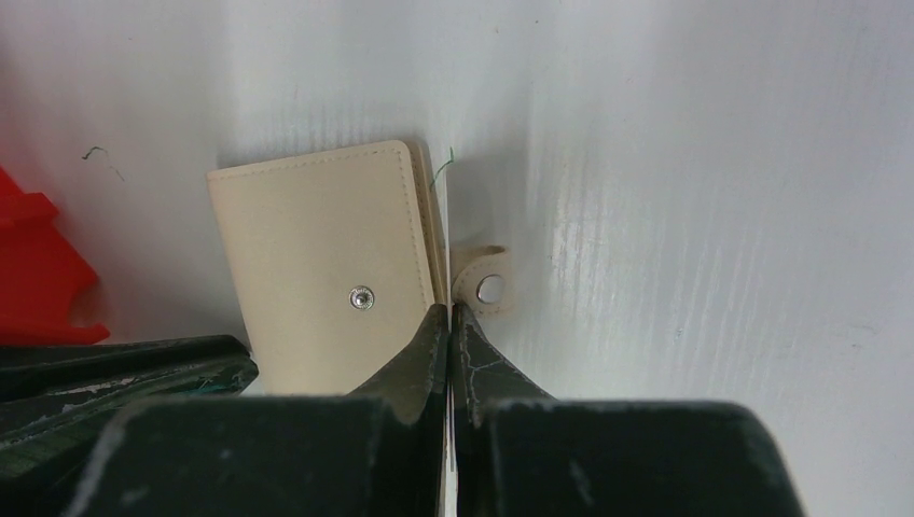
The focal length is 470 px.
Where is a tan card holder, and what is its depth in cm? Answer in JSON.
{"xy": [328, 214], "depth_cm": 16.1}
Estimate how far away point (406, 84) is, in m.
0.16
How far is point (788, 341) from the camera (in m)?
0.17
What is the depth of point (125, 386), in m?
0.15
